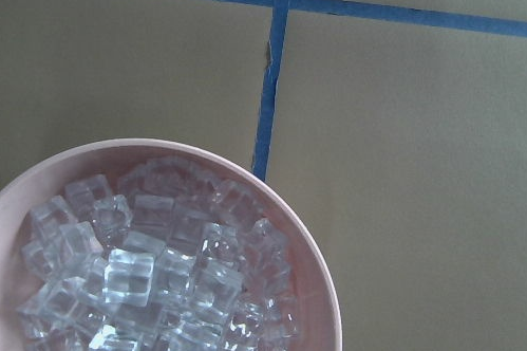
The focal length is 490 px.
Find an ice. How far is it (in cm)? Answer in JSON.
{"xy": [130, 269], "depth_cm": 26.0}
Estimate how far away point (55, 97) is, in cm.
34.2
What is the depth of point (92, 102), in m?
0.341
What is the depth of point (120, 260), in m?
0.261
